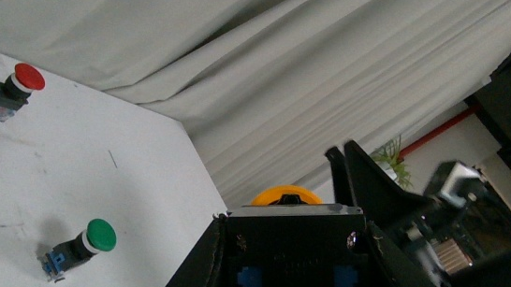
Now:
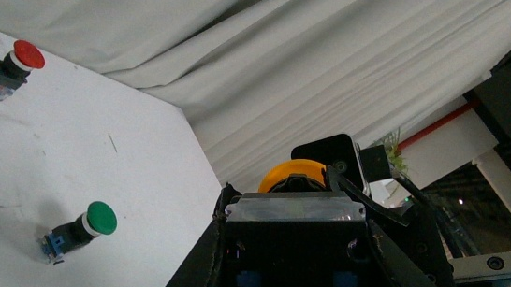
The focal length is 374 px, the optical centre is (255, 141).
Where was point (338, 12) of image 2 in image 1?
[334, 24]
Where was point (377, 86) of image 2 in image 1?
[376, 94]
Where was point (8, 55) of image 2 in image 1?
[10, 78]
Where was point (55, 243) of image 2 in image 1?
[56, 261]
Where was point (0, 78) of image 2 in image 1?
[1, 100]
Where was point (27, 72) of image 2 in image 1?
[28, 93]
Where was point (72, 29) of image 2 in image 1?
[72, 49]
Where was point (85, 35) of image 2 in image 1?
[85, 55]
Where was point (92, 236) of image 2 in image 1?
[92, 254]
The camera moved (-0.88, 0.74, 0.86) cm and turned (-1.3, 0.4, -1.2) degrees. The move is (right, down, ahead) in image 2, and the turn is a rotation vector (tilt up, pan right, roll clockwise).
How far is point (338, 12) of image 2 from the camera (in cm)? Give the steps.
Same point in image 1: (334, 24)
Lens distortion: small
With the camera's turn undone = (334, 24) rotated by (1.3, -0.4, 1.2) degrees = (334, 16)
Parallax in x = 334 - 338 = -4 px, too small to triangulate
Estimated depth ≈ 92.1 cm
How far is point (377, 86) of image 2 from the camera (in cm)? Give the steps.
Same point in image 1: (376, 94)
Lens distortion: small
With the camera's turn undone = (376, 94) rotated by (1.3, -0.4, 1.2) degrees = (375, 88)
Parallax in x = 375 - 377 = -2 px, too small to triangulate
Estimated depth ≈ 148.1 cm
